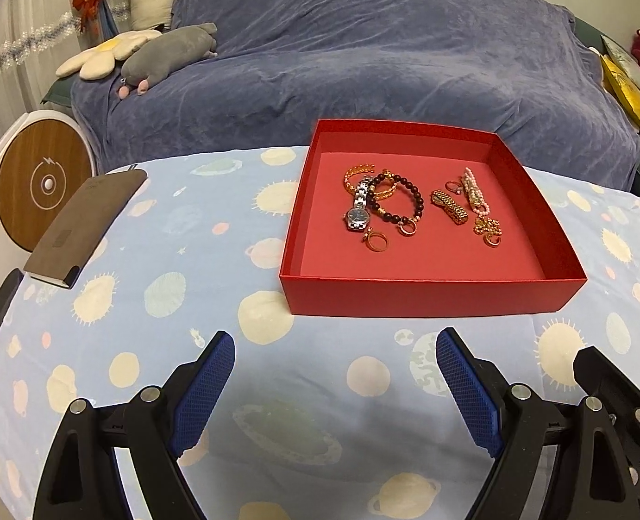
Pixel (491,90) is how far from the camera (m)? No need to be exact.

0.61 meters

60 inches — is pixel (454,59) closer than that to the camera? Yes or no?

Yes

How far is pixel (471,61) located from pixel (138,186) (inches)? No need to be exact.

42 inches

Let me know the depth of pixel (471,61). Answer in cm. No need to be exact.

73 centimeters

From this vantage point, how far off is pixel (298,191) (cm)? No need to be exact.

23 centimeters

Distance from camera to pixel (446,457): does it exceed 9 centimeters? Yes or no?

Yes

